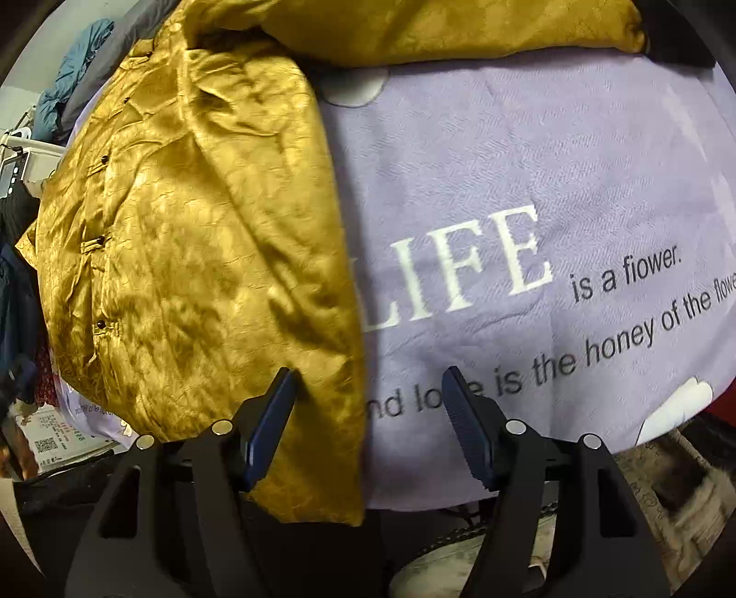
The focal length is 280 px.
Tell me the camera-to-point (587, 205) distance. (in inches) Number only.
3.8

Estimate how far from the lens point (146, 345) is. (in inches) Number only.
6.1

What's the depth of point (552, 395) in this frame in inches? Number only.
4.0

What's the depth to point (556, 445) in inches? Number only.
2.6

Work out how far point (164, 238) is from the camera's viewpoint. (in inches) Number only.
5.7

